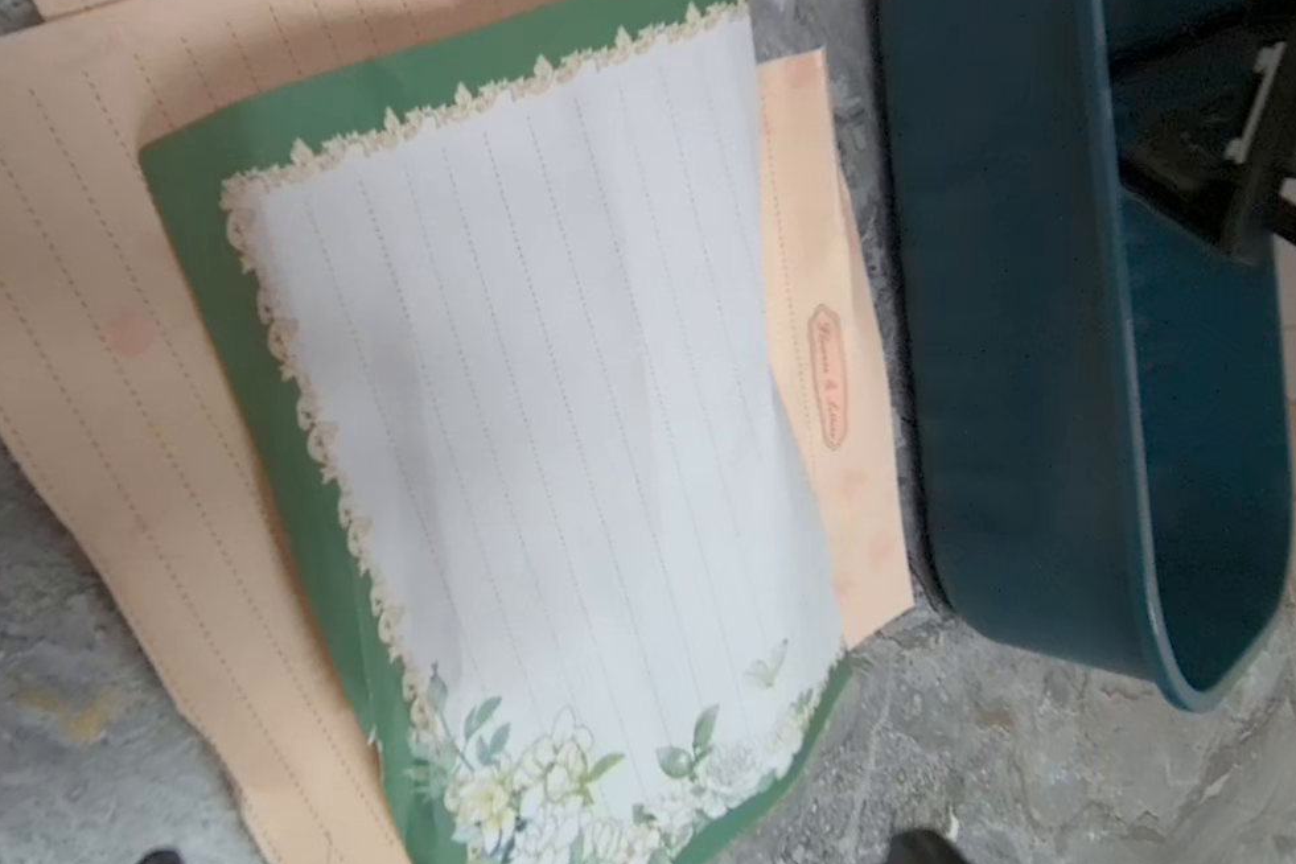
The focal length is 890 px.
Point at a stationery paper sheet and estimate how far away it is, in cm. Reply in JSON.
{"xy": [490, 326], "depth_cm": 14.8}
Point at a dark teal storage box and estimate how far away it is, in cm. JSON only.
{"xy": [1098, 393], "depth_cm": 22.0}
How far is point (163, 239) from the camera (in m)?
0.133
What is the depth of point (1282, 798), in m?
0.534
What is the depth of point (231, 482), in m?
0.138
